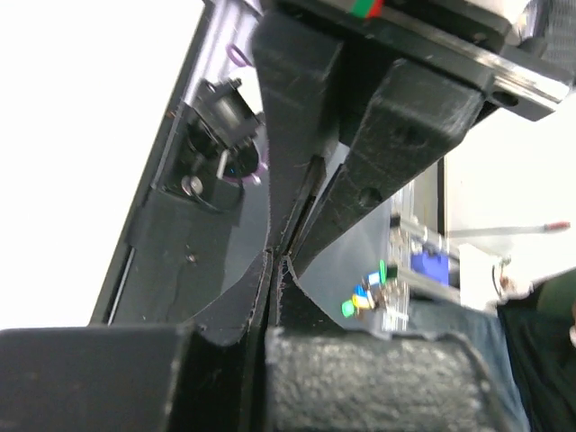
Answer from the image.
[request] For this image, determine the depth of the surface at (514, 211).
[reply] It's 206.3 cm away.
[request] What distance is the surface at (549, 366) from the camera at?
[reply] 87.1 cm, roughly.
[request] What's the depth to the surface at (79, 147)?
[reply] Estimated at 44.2 cm.
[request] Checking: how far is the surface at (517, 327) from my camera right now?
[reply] Roughly 97.2 cm.
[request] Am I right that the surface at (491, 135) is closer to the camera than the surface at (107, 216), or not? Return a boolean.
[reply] false
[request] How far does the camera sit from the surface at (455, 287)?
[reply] About 90.8 cm from the camera.
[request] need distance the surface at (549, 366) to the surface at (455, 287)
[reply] 29.2 cm
